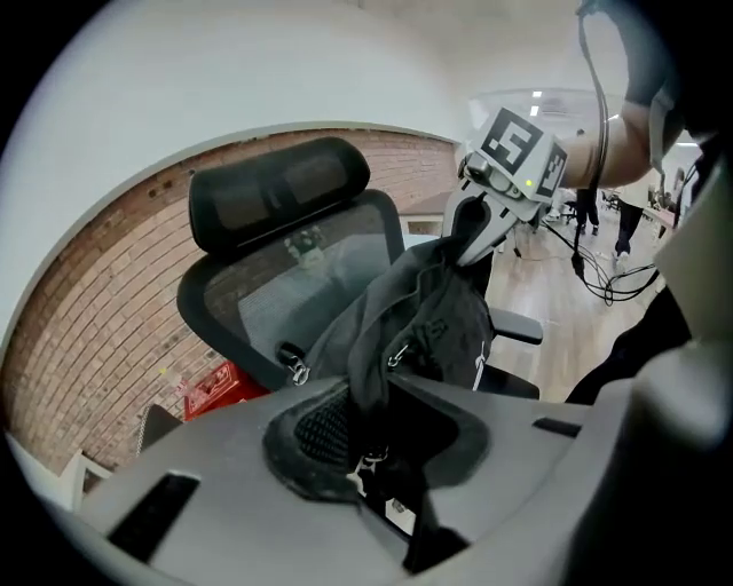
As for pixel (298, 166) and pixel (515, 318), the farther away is pixel (515, 318).
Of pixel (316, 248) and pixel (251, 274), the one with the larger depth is pixel (316, 248).
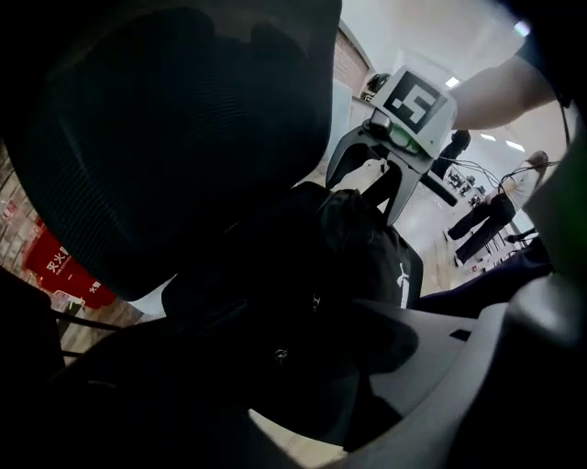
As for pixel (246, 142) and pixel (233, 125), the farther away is pixel (246, 142).
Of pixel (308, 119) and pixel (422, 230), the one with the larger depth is pixel (422, 230).
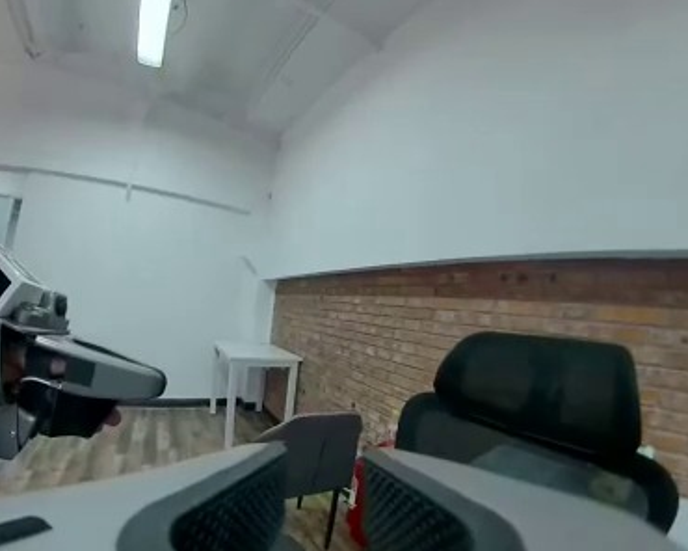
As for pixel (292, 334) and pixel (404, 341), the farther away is pixel (292, 334).
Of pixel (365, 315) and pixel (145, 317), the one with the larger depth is pixel (145, 317).
